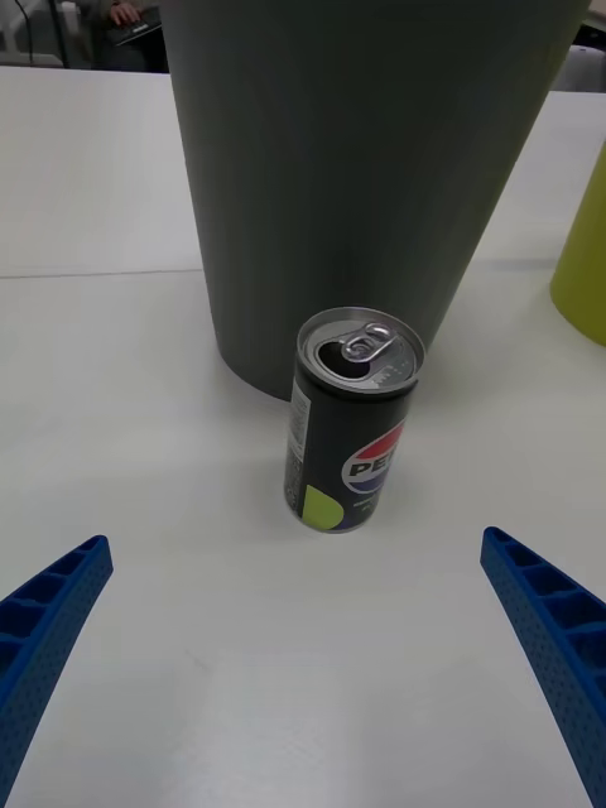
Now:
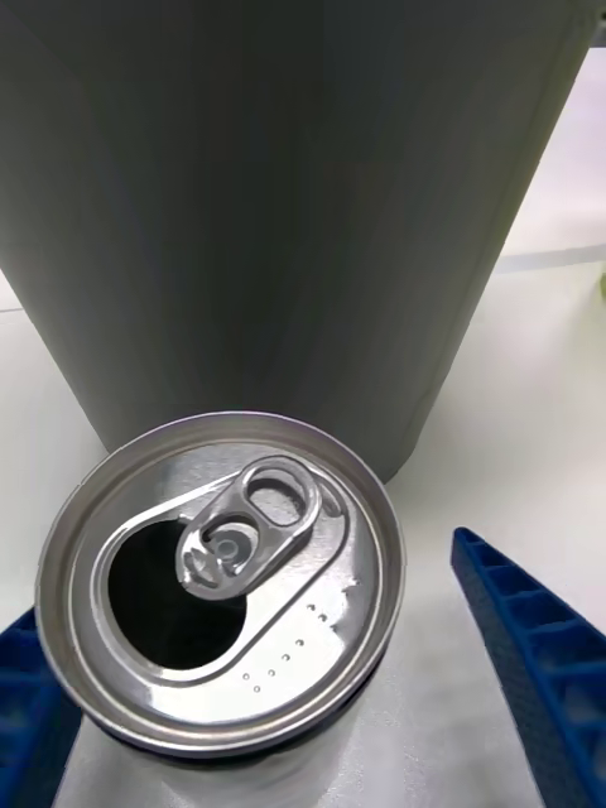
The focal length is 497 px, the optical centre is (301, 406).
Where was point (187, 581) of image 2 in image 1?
[348, 357]
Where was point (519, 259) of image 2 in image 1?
[496, 263]
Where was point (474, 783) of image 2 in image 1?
[443, 525]
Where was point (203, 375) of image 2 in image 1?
[320, 303]
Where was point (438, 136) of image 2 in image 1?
[446, 199]
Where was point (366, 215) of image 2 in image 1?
[412, 230]
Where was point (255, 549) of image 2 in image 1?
[370, 351]
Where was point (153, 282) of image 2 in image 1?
[312, 253]
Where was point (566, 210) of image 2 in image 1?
[535, 229]
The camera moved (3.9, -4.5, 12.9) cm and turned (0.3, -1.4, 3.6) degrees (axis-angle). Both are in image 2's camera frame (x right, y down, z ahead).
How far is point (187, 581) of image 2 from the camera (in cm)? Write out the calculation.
In image 1: (348, 357)
Lens distortion: small
Without the rotation = (348, 357) rotated by (-0.3, 1.4, -3.6) degrees = (357, 356)
Disparity in y = 356 - 581 = -225 px
Pixels from centre = 356 - 406 = -50 px
Depth = (focal length * move down - pixels from centre * move ahead) / disparity = (497 * (-4.5) - (-50) * 12.9) / (-225) = (-2236.5 - (-645)) / (-225) = -1591.5 / (-225) = 7.1 cm
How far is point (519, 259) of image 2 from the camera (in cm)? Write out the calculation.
In image 1: (496, 263)
Lens distortion: small
Without the rotation = (496, 263) rotated by (-0.3, 1.4, -3.6) degrees = (500, 252)
Disparity in x = 500 - 519 = -19 px
Pixels from centre = 500 - 301 = 199 px
Depth = (focal length * move right - pixels from centre * move ahead) / disparity = (497 * 3.9 - 199 * 12.9) / (-19) = (1938.3 - 2567.1) / (-19) = -628.8 / (-19) = 33.1 cm
